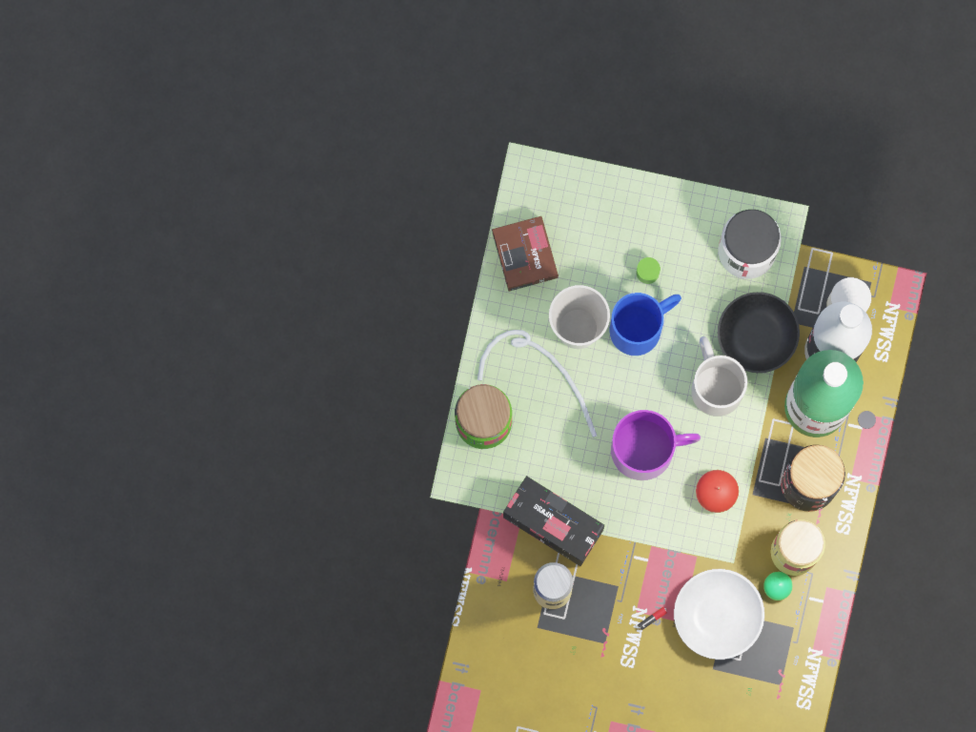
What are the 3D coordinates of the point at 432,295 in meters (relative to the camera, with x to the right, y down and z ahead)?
(-0.089, -0.111, 5.847)

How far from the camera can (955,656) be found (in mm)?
5757

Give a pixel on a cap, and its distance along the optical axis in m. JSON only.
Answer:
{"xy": [648, 270], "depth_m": 5.143}

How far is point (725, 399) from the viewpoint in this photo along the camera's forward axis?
5.142m

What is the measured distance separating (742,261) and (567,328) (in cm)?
27.4

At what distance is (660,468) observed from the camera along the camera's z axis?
16.537ft

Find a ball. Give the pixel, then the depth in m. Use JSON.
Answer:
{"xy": [778, 585], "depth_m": 5.068}

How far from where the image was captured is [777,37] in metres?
5.906

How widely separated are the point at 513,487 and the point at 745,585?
1.150 feet

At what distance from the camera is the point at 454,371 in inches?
229.47

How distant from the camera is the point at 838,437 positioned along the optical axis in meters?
5.138

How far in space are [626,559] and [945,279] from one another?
992 millimetres

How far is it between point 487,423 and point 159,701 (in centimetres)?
99.3

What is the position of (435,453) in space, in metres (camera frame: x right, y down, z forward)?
(-0.083, 0.138, 5.809)

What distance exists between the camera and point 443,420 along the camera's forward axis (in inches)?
229.02

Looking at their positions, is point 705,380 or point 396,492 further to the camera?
point 396,492

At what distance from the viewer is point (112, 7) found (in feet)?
19.421

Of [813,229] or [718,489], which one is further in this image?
[813,229]
